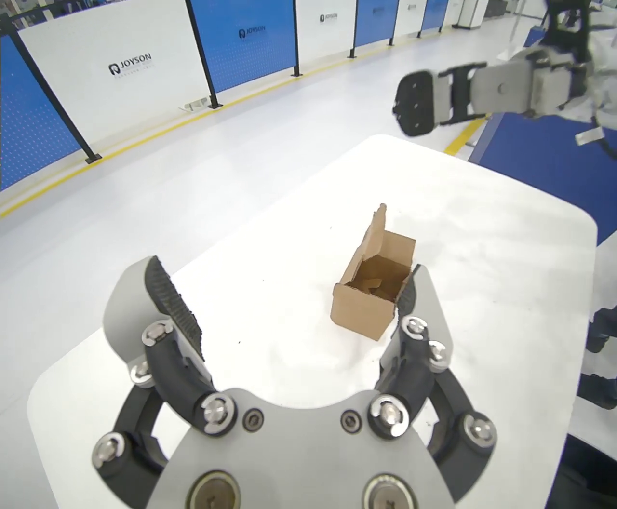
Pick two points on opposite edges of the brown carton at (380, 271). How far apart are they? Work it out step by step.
Real span ≈ 15.4 cm
Endpoints: (349, 329), (400, 235)
Apparent span = sqrt((400 - 349)^2 + (329 - 235)^2) = 107 px
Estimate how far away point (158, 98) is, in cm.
214.9
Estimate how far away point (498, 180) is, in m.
0.541
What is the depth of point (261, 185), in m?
1.671
